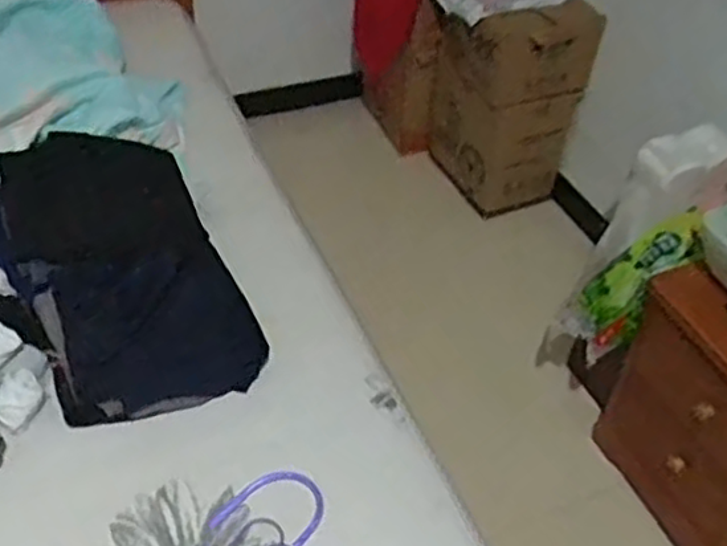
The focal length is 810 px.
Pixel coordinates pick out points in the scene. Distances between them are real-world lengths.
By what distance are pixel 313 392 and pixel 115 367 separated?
0.294 meters

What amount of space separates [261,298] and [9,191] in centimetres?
49.6

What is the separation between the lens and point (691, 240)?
144.4cm

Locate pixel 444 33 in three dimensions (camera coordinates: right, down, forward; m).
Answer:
(0.201, -0.597, 2.031)

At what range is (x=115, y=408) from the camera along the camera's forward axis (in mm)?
1146

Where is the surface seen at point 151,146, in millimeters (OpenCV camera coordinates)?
(-408, -243, 1560)

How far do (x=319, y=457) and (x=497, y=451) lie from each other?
0.811 m

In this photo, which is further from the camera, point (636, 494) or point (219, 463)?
point (636, 494)

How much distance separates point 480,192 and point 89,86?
1071 mm

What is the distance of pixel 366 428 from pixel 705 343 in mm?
582

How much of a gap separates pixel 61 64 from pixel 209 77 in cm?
31.6

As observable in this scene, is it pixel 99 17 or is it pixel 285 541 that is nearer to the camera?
pixel 285 541

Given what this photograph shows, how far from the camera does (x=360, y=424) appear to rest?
1.185 meters

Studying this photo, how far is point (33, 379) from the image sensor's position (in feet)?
3.894

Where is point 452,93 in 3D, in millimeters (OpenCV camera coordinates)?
(227, -460, 2087)

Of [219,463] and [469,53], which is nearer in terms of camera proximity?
[219,463]

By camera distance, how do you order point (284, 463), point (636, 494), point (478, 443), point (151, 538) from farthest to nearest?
point (478, 443) → point (636, 494) → point (284, 463) → point (151, 538)

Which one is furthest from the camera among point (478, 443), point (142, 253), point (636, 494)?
point (478, 443)

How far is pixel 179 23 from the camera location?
6.411ft

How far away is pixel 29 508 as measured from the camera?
106.5 cm

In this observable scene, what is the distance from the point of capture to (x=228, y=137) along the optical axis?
169.4 cm

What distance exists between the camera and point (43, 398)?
118.6 centimetres

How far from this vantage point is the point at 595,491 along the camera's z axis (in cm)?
169.8
